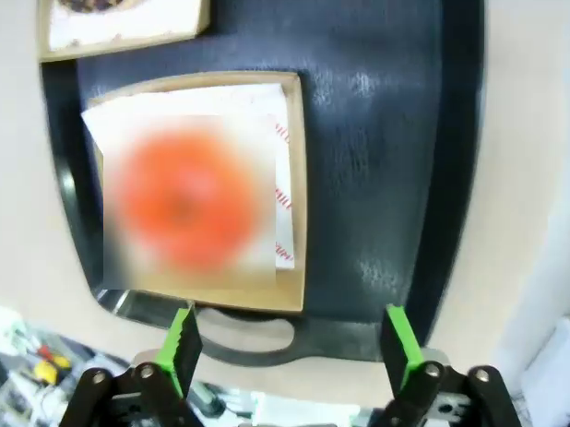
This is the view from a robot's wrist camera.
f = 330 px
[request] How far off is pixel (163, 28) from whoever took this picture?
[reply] ~0.170 m
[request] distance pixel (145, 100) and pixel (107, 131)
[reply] ~0.033 m
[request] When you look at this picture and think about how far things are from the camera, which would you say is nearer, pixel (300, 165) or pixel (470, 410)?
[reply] pixel (470, 410)
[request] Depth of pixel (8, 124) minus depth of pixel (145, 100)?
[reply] ~0.067 m
